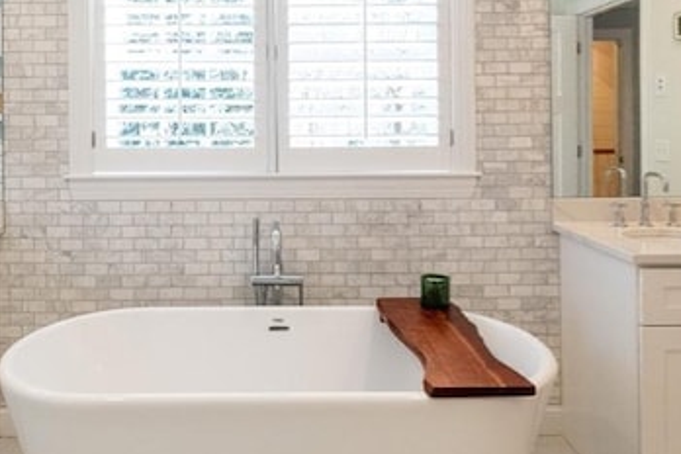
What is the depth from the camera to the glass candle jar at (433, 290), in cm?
253.3
